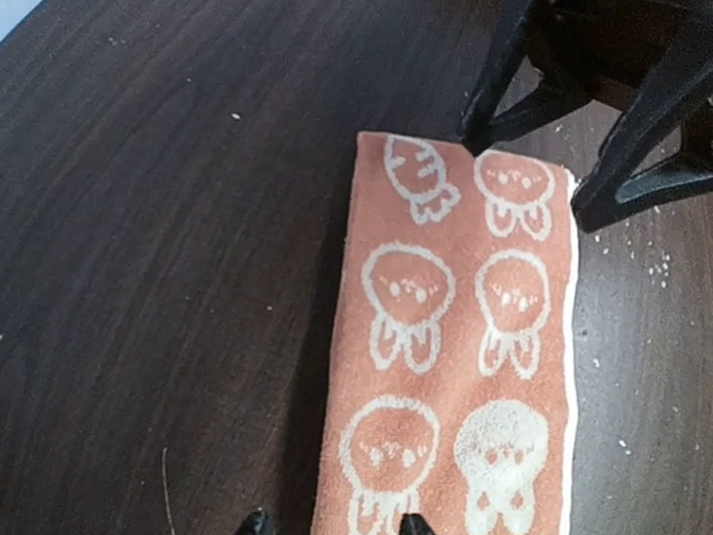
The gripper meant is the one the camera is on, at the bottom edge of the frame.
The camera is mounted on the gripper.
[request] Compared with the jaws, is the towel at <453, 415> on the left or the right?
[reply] right
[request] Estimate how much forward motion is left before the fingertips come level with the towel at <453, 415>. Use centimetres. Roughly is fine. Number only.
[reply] 10
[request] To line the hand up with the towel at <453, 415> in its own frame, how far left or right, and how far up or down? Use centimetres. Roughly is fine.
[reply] right by 6, down by 4
